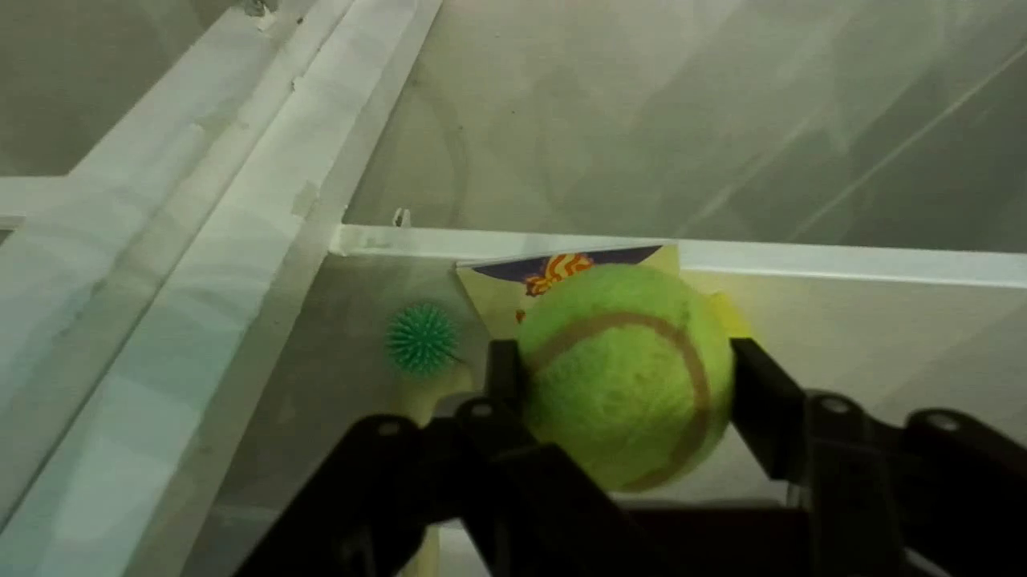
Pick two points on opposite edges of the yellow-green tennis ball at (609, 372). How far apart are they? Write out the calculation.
Actual size ≈ 5.3 cm
Edge pixels: (529, 376), (733, 366)
Apparent size = √((733 − 529)² + (376 − 366)²) = 204 px
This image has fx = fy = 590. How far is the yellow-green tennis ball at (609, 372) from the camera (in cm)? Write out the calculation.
Distance = focal length × actual size / apparent size = 590 × 5.3 / 204 = 15.3 cm
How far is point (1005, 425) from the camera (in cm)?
32.9
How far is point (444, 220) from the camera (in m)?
0.64
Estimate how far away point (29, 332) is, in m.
0.20
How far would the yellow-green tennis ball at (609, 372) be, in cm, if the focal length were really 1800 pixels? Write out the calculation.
Distance = focal length × actual size / apparent size = 1800 × 5.3 / 204 = 46.8 cm
